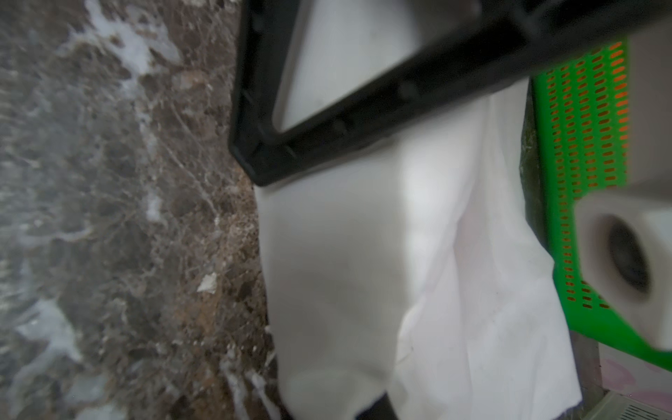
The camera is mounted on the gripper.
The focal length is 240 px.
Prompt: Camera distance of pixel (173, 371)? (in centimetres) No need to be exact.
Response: Roughly 9 centimetres.

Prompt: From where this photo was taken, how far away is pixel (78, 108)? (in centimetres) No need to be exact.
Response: Looks like 8 centimetres.

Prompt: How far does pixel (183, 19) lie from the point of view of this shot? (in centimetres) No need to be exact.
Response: I'd estimate 9 centimetres.

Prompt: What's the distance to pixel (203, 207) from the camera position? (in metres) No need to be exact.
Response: I'd estimate 0.09 metres.

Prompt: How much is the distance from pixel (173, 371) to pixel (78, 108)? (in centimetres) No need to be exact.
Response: Close to 9 centimetres.

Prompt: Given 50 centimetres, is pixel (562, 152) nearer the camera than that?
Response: yes

